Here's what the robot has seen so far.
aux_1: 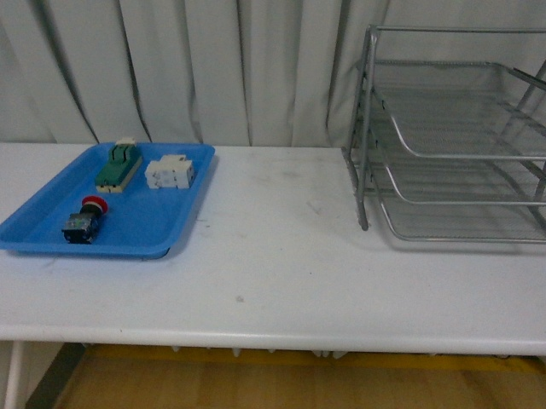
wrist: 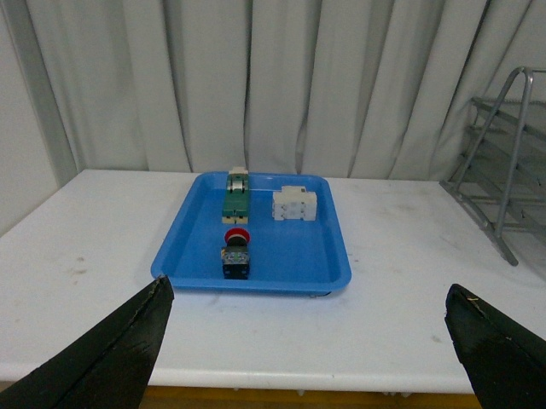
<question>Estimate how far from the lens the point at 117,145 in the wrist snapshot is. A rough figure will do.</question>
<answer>74 cm</answer>
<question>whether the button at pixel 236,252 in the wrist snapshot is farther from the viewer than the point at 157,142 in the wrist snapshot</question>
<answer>no</answer>
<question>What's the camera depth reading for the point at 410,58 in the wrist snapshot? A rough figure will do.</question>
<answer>63 cm</answer>
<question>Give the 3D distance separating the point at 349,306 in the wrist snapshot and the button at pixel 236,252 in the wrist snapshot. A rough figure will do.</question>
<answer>17 cm</answer>
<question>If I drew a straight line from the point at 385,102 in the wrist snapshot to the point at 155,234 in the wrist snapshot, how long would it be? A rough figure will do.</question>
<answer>50 cm</answer>
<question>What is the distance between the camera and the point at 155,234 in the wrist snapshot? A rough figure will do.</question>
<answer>57 cm</answer>
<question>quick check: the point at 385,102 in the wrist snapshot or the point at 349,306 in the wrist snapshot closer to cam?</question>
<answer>the point at 349,306 in the wrist snapshot</answer>
